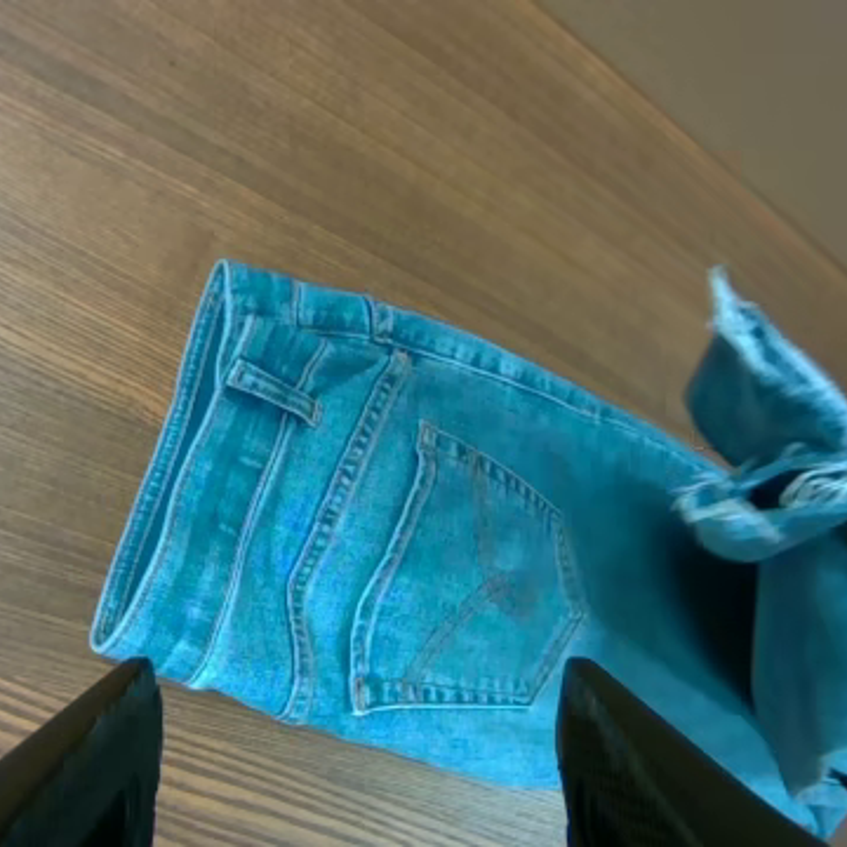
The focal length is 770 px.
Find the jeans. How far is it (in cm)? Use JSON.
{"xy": [408, 532], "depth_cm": 37.7}
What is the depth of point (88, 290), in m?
0.344
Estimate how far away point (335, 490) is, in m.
0.366
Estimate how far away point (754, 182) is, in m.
0.599
